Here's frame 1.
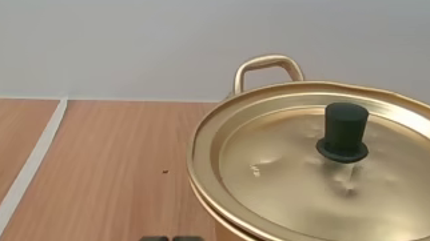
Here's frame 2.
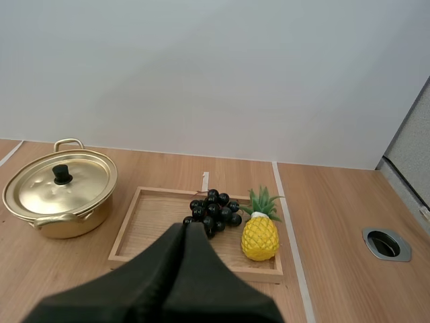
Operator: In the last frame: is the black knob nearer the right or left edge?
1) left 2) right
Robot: 1) left
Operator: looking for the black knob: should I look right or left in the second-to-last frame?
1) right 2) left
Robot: 1) right
